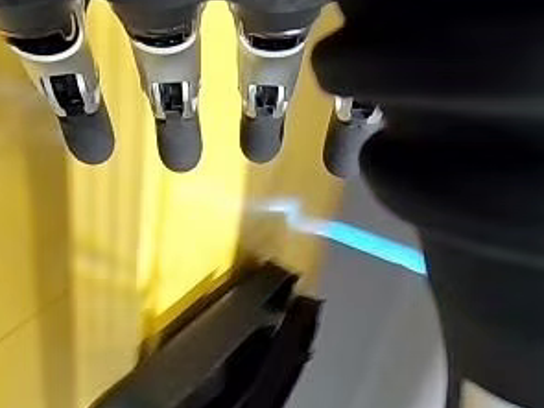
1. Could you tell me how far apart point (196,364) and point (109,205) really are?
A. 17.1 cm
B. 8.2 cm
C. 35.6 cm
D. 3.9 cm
B. 8.2 cm
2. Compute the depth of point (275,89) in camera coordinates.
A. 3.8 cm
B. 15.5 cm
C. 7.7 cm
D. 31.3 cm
B. 15.5 cm
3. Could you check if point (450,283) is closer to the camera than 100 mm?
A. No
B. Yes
B. Yes
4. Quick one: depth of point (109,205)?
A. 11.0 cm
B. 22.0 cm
B. 22.0 cm
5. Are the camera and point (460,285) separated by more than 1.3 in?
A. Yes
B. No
A. Yes
